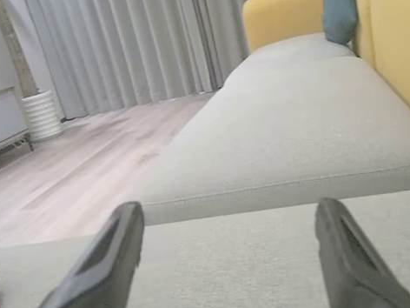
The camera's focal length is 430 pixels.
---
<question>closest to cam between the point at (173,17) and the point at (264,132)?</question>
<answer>point at (264,132)</answer>
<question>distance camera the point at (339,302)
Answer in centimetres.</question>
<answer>8.3</answer>
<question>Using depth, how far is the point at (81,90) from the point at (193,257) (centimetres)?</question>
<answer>405.8</answer>
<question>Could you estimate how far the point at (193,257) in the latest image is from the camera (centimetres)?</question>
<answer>40.6</answer>
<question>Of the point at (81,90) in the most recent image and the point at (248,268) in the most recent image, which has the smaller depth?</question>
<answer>point at (248,268) in the most recent image</answer>
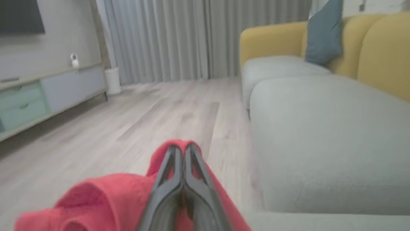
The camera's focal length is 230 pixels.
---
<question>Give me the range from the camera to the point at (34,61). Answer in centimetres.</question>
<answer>213.4</answer>
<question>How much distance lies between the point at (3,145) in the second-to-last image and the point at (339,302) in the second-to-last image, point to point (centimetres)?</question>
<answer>322.3</answer>
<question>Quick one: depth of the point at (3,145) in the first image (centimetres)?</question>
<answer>298.6</answer>
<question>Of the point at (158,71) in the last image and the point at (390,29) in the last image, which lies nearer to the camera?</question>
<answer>point at (390,29) in the last image</answer>
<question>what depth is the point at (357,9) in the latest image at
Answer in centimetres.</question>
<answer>202.6</answer>
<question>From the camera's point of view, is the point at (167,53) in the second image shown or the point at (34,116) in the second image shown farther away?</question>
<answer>point at (167,53) in the second image shown</answer>
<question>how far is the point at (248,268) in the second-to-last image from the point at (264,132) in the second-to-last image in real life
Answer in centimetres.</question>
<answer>46.1</answer>
